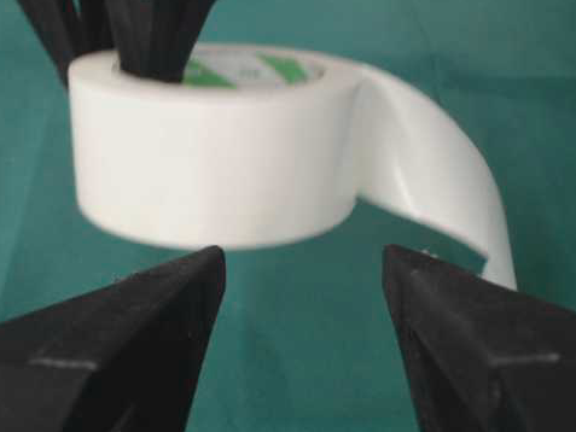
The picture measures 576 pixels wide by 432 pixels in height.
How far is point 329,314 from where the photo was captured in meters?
0.382

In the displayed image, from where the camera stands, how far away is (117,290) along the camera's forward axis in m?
0.118

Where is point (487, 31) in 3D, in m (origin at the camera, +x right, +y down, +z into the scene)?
(0.149, -0.138, 0.588)

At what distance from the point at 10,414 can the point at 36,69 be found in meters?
0.468

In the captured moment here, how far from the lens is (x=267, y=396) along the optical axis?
34.5 centimetres

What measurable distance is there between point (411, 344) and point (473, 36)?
1.607ft

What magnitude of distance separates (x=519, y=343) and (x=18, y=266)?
0.337 meters

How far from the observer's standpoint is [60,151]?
0.454 m

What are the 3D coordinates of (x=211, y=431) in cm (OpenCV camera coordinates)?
(-3.2, 9.1, 33.1)

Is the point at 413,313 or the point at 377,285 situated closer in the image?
the point at 413,313

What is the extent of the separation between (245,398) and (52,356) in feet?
0.859

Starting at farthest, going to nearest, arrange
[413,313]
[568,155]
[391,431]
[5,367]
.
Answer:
[568,155] → [391,431] → [413,313] → [5,367]

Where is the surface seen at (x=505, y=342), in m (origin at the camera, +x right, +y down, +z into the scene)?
(0.026, 0.015, 0.093)

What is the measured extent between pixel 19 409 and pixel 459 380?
5.4cm

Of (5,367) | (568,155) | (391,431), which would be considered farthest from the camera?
(568,155)

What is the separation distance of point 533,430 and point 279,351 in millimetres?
291

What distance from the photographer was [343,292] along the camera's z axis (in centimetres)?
39.2

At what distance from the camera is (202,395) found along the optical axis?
343 millimetres

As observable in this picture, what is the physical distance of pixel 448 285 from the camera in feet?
0.392

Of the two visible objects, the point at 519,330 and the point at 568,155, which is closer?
the point at 519,330

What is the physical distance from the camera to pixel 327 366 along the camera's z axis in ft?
1.178

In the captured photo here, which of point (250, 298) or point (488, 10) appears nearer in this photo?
point (250, 298)

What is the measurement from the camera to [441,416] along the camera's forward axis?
121 mm
